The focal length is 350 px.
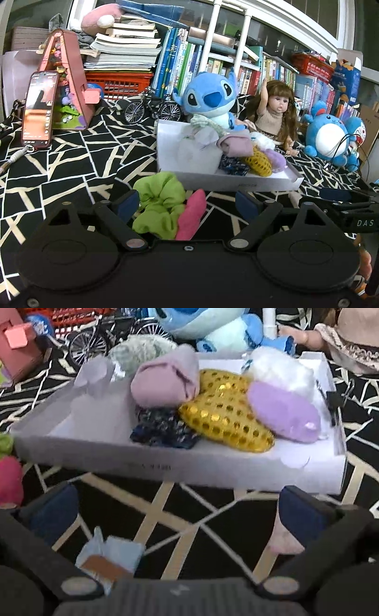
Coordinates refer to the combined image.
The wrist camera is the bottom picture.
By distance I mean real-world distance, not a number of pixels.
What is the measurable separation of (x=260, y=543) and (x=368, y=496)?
0.092 m

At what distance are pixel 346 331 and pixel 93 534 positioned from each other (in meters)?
0.397

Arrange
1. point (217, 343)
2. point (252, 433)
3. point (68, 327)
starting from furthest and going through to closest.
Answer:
point (68, 327) → point (217, 343) → point (252, 433)

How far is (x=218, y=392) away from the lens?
0.297 metres

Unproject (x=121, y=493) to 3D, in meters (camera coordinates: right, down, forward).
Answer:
(-0.054, 0.026, 0.274)

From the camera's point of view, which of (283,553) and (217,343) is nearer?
(283,553)

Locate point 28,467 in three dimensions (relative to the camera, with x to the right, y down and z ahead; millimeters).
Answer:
(-157, 10, 313)

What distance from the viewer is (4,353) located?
0.495 metres

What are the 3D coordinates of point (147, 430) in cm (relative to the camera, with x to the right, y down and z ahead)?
(-3.7, -2.7, 30.0)

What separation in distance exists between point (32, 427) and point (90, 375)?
9.0 centimetres

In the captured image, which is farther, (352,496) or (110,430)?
(110,430)

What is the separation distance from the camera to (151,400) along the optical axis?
294 millimetres

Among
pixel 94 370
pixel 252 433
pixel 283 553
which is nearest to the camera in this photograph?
pixel 283 553

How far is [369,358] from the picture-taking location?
409mm

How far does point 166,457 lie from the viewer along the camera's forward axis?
262mm

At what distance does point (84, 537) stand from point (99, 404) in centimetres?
12.7

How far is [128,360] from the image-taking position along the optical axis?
1.110 feet

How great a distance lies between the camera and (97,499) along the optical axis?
27.1 cm

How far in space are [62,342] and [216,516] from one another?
0.474 meters

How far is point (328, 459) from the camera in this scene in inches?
8.91

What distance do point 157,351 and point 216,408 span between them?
0.396 feet

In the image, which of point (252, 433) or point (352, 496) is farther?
point (252, 433)

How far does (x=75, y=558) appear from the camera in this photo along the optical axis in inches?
8.74
